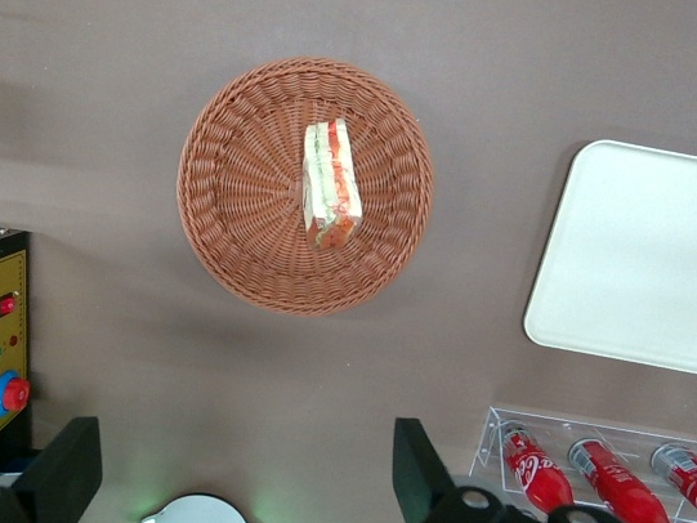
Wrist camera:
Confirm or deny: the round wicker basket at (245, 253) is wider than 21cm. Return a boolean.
True
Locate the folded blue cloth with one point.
There isn't a folded blue cloth in this view.
